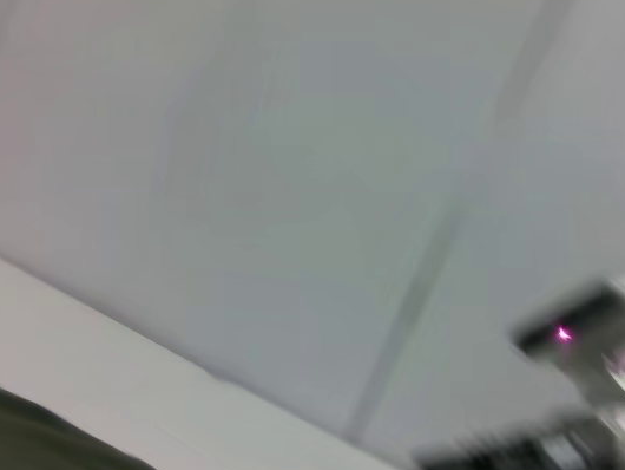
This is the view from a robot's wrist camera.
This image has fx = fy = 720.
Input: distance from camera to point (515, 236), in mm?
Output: ~801 millimeters.
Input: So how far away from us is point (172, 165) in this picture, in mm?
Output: ~969 millimeters.
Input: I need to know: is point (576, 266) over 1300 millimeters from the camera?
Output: Nope.
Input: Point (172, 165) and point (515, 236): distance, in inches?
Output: ~17.9 inches.
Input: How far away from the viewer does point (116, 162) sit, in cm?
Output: ~99.9 centimeters.
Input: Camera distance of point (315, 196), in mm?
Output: ~891 millimeters.
